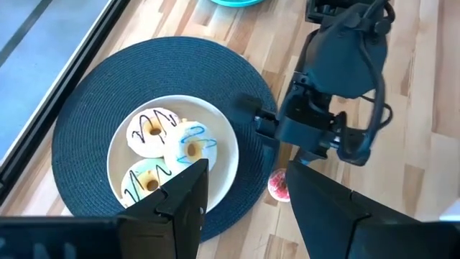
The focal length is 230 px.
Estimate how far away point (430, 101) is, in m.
0.43
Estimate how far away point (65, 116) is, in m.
0.41
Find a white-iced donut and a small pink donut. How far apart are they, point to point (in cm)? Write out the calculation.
White-iced donut: pixel (190, 146), depth ≈ 34.2 cm
Small pink donut: pixel (278, 191), depth ≈ 35.4 cm
Offset across the image ≈ 14.8 cm
Depth offset = 35.4 - 34.2 = 1.2 cm
Straight-line distance = sqrt(offset across the image^2 + depth offset^2) = sqrt(14.8^2 + 1.2^2) = 14.8 cm
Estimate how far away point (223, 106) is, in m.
0.42
